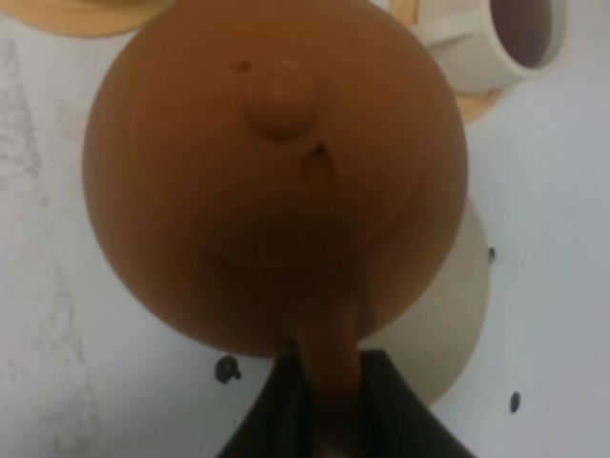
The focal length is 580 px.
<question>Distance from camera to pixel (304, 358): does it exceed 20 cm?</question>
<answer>no</answer>
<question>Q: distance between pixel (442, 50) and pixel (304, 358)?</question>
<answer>about 16.0 cm</answer>
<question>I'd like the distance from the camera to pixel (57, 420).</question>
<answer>about 17.5 cm</answer>
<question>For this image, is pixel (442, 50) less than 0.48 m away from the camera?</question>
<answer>yes</answer>
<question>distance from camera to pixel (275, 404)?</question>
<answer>about 9.4 cm</answer>
